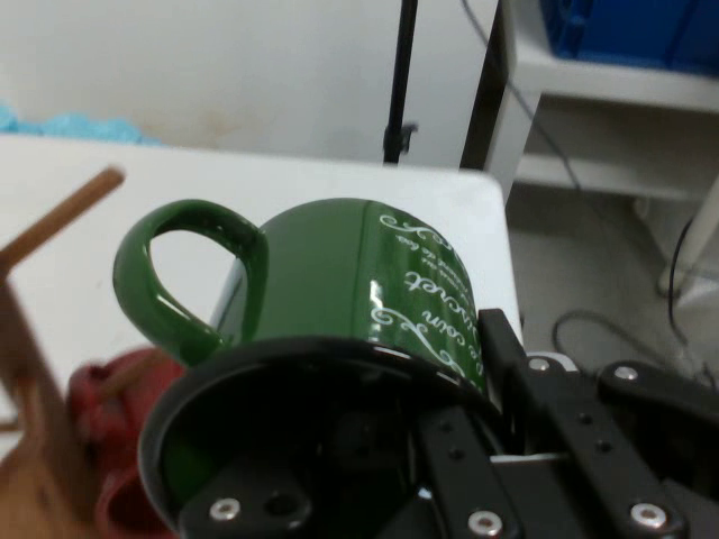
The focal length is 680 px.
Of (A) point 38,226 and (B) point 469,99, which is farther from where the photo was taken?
(B) point 469,99

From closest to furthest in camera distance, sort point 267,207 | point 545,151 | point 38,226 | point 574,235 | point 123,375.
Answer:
point 38,226, point 123,375, point 267,207, point 545,151, point 574,235

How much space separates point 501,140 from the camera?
1179 mm

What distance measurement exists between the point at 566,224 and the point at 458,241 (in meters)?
0.865

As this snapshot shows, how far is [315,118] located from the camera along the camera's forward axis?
1.177 meters

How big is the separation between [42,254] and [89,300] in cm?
7.4

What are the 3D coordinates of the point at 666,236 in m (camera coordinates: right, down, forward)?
(0.620, -0.066, 1.388)

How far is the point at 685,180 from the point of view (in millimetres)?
1256

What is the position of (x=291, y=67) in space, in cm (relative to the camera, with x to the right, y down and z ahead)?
(-11.1, -32.5, 110.0)

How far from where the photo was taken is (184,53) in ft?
3.529

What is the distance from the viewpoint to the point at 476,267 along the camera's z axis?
0.651m

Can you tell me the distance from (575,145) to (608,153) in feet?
0.201

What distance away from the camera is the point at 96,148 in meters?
0.724

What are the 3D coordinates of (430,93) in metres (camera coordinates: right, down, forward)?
(0.117, -0.290, 1.125)

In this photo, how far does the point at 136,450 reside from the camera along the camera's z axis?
377 mm

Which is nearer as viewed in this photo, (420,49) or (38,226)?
(38,226)

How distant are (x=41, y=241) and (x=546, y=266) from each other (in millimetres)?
1218

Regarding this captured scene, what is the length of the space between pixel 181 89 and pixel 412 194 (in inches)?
22.96

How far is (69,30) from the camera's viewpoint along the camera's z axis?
1.042m

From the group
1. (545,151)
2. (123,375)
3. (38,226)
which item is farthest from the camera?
(545,151)

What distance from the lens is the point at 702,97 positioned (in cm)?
108.7

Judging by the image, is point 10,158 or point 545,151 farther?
point 545,151

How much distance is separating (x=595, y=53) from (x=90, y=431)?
0.966 m
